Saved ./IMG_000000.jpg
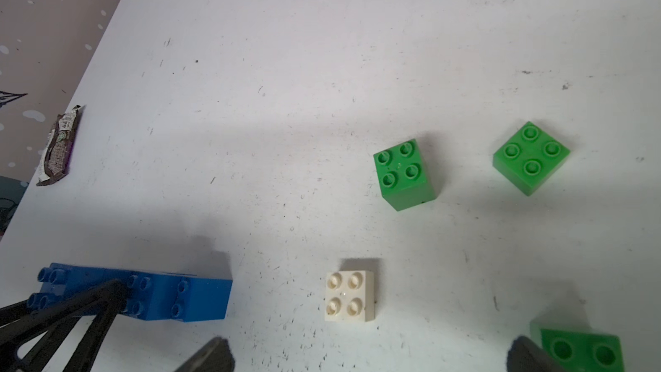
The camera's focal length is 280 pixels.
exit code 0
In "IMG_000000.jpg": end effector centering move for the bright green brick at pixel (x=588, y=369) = Right 9.7 cm, then down 3.6 cm
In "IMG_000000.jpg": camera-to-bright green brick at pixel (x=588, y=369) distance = 12.7 cm
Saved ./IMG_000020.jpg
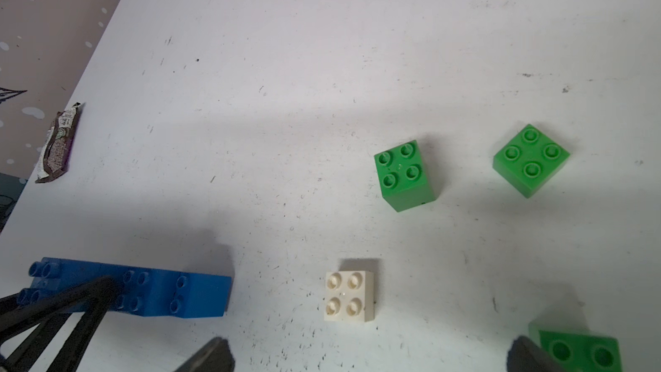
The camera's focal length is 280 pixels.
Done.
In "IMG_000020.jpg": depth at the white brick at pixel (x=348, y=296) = 19.8 cm
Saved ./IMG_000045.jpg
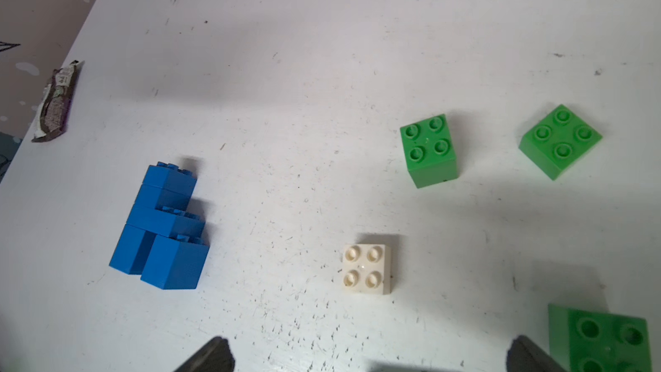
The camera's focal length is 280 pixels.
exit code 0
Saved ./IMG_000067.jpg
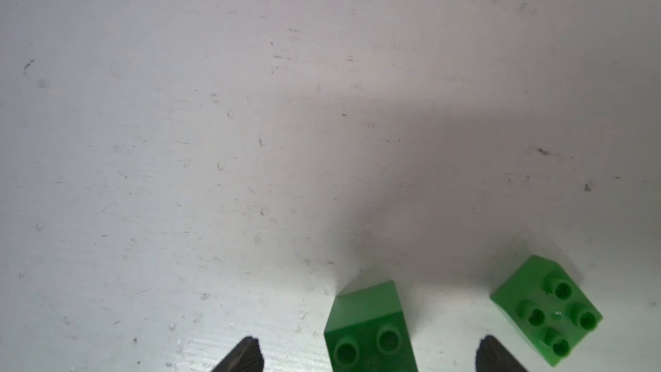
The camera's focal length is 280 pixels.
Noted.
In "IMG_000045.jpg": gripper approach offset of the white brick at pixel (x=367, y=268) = 9.1 cm
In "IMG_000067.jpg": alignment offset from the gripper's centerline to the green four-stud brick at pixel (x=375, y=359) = Right 0.1 cm, then down 1.5 cm
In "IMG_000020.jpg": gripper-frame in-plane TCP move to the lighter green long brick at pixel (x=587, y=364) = Right 9.9 cm, then down 3.7 cm
